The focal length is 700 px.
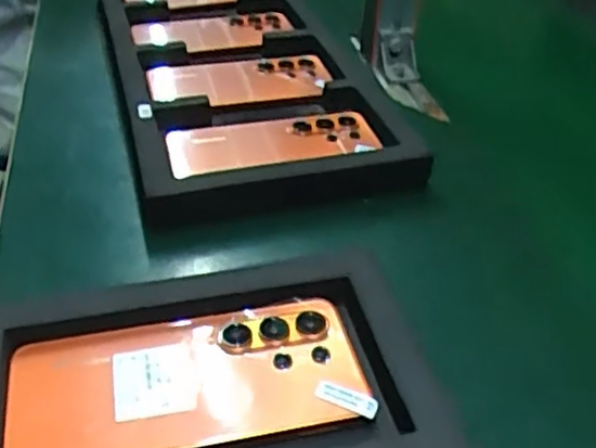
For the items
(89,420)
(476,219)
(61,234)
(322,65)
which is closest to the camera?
(89,420)

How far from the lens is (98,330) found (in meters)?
0.363

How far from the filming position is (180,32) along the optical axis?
73.8 cm

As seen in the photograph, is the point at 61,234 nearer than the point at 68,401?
No

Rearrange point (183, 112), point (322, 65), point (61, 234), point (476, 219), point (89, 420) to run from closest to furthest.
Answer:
point (89, 420), point (61, 234), point (183, 112), point (322, 65), point (476, 219)

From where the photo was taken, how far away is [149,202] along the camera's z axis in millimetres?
493

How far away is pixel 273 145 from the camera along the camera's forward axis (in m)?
0.576

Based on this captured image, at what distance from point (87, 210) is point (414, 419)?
304mm

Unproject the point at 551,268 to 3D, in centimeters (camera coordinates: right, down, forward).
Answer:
(44.7, 7.8, 126.6)

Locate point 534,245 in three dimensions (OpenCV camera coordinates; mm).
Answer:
(427, 39, 1291)

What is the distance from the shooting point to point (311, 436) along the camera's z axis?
0.329m

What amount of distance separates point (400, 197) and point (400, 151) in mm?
37

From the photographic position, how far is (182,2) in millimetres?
762

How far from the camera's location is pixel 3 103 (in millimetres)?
1144

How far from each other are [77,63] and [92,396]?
1.567 ft

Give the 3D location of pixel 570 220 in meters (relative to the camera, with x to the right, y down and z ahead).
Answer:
(0.473, -0.006, 1.243)

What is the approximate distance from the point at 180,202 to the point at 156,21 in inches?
12.77

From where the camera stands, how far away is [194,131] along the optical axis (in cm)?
57.2

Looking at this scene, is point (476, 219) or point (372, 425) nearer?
point (372, 425)

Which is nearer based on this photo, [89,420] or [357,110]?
[89,420]

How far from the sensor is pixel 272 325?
0.375 m

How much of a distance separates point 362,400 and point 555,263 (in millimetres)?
1012

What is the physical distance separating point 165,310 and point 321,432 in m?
0.106
